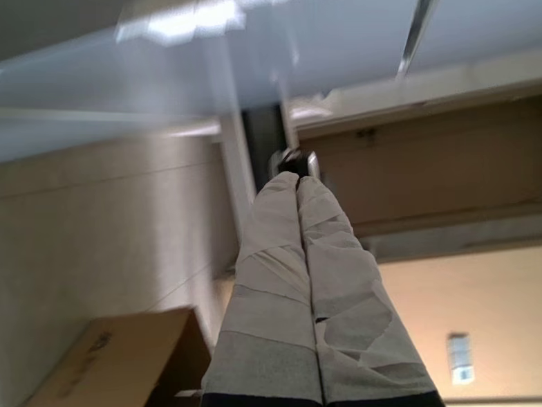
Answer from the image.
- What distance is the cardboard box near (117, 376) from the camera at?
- 1.45 m
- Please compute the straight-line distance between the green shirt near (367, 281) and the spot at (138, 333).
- Not visible
